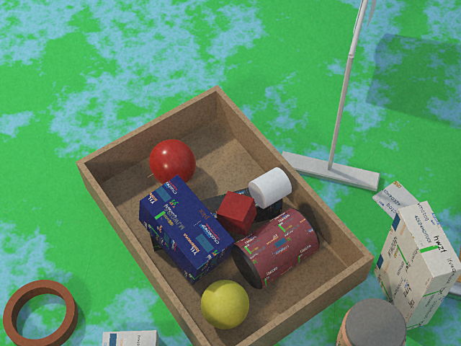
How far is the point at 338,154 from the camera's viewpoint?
106.6 centimetres

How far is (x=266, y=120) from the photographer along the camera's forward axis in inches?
43.61

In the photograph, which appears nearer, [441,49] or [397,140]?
[397,140]

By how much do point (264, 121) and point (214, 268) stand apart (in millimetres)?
286

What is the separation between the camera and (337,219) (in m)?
0.92

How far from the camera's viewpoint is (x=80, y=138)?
43.11 inches

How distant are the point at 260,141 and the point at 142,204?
0.722ft

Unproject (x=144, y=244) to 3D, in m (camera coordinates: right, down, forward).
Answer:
(-0.130, 0.108, 0.980)

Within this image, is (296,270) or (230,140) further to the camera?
(230,140)

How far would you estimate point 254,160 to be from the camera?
106.0cm

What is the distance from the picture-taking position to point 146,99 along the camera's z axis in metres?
1.14

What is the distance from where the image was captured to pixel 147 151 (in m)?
1.05

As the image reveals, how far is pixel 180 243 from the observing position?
0.87 meters

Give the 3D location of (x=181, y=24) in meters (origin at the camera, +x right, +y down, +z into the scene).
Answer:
(-0.094, -0.283, 1.238)

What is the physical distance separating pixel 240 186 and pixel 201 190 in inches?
2.50

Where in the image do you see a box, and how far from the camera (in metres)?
[417, 264], 0.783 metres

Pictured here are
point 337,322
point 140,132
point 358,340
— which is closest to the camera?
point 358,340

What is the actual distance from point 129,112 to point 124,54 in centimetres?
13.8
